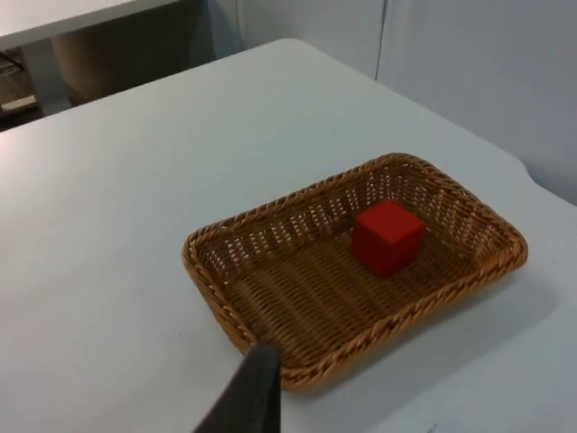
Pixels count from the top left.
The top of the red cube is 68 millimetres above the table.
